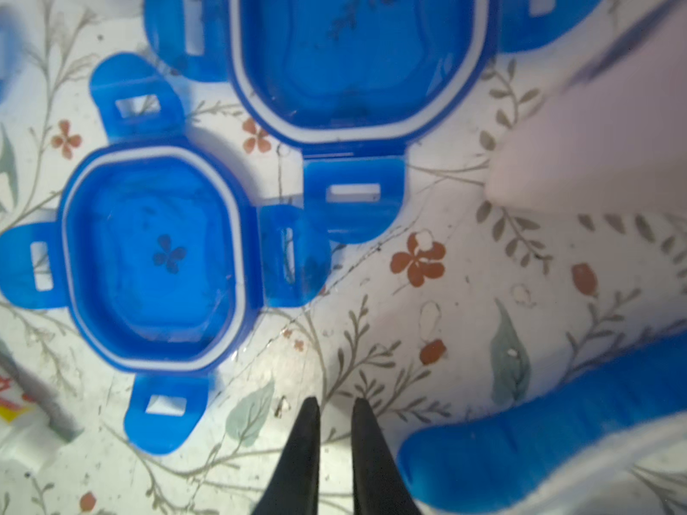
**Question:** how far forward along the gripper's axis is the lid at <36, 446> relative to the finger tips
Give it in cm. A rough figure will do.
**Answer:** 1cm forward.

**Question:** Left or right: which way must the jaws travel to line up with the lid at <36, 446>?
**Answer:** Left, as far as I can tell.

